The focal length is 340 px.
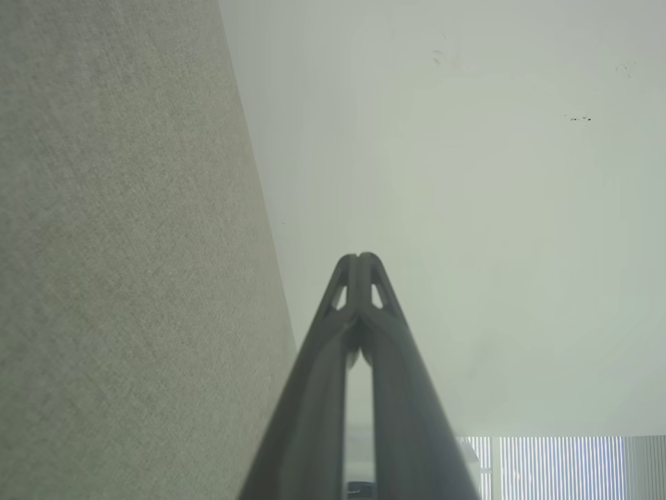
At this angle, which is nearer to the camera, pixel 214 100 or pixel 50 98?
pixel 50 98

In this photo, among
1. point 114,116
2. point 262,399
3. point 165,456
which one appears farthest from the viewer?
point 262,399

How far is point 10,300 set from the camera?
13.8 centimetres

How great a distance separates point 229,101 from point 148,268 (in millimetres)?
172

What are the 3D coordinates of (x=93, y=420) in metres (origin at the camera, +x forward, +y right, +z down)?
(0.178, -0.118, 0.084)

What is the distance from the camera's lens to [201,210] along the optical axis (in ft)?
0.862

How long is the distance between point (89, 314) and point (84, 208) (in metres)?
0.050

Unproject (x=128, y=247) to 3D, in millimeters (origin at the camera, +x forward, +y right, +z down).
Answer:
(194, -110, -2)

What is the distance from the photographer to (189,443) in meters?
0.257

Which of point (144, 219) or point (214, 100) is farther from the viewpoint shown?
point (214, 100)

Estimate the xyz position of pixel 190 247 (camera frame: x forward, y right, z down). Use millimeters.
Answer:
(250, -99, -2)

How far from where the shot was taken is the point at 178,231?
0.237 m

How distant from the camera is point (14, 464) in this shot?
0.143m

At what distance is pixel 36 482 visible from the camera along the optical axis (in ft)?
0.498

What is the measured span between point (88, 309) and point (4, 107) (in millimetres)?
91

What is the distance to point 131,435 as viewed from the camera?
203 millimetres

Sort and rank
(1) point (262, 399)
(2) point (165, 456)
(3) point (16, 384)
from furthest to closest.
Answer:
(1) point (262, 399) → (2) point (165, 456) → (3) point (16, 384)

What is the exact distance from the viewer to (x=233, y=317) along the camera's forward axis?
12.50 inches

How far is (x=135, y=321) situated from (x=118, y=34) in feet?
0.502

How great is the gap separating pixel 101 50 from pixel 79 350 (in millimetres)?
144

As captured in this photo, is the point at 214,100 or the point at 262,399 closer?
the point at 214,100

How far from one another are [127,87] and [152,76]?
2.4 cm

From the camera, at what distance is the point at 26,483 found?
0.147 m
